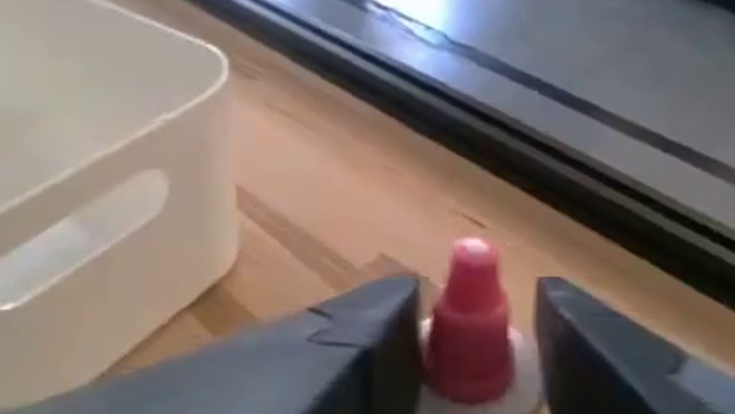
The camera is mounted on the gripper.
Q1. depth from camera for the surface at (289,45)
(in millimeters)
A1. Approximately 372 millimeters

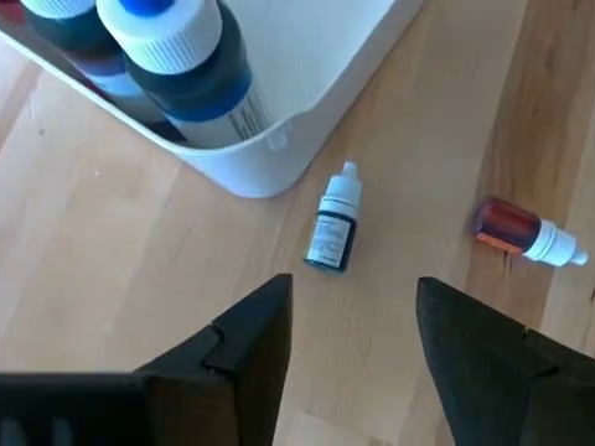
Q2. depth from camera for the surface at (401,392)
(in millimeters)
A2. Approximately 168 millimeters

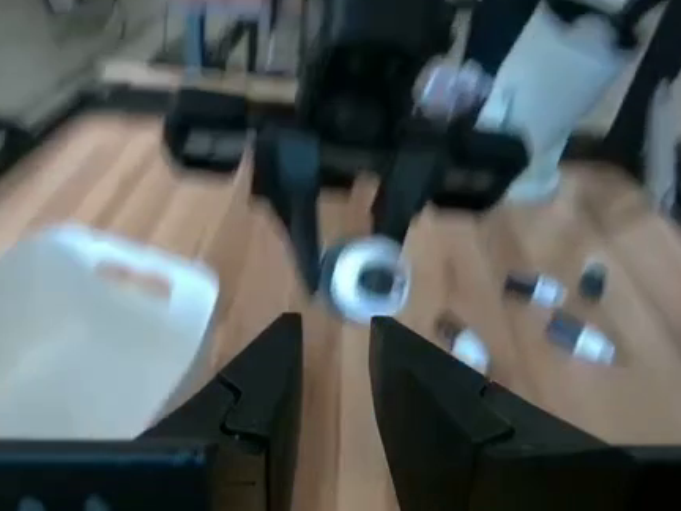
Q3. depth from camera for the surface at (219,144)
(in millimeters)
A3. Approximately 266 millimeters

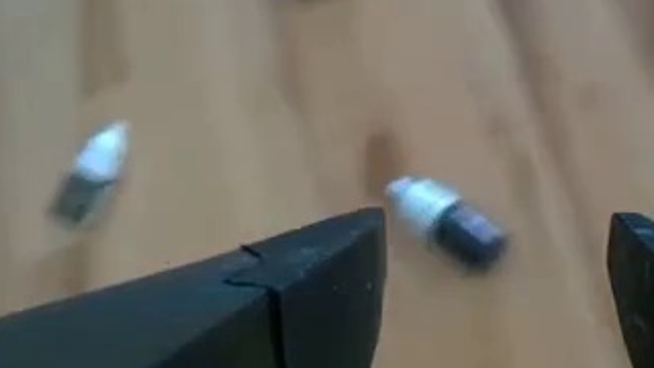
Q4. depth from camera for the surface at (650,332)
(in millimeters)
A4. Approximately 84 millimeters

